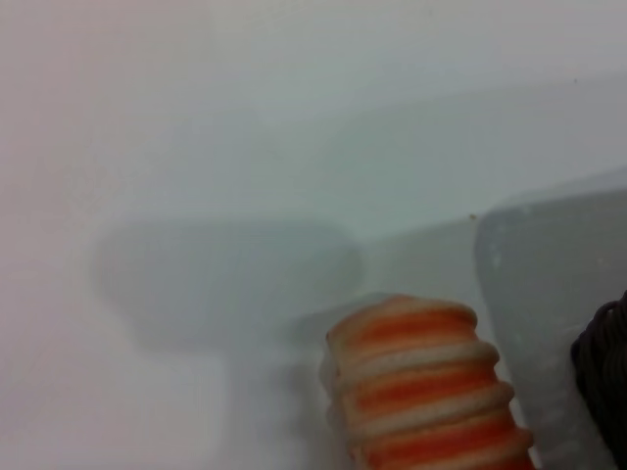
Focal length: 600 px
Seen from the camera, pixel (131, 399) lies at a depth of 22 centimetres.
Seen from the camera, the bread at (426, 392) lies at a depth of 18 centimetres.
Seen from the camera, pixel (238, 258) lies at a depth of 24 centimetres.
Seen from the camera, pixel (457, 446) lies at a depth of 17 centimetres.
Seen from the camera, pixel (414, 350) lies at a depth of 18 centimetres.
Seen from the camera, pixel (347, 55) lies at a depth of 30 centimetres.
